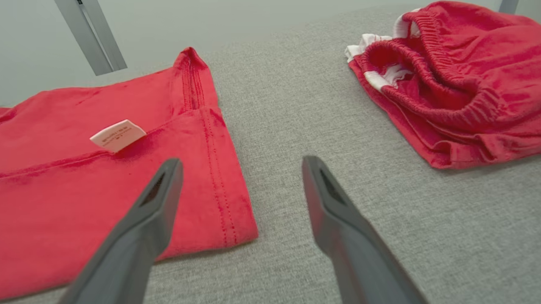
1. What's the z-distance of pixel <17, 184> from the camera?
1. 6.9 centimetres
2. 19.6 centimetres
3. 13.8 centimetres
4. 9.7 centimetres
2
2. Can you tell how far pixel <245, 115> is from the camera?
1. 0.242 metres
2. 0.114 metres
1
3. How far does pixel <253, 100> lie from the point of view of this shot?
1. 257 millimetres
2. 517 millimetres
1
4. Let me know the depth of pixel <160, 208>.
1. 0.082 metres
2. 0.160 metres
1
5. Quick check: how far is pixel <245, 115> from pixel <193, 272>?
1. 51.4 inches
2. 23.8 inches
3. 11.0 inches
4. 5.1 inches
4
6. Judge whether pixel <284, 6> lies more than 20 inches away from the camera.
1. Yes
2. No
1
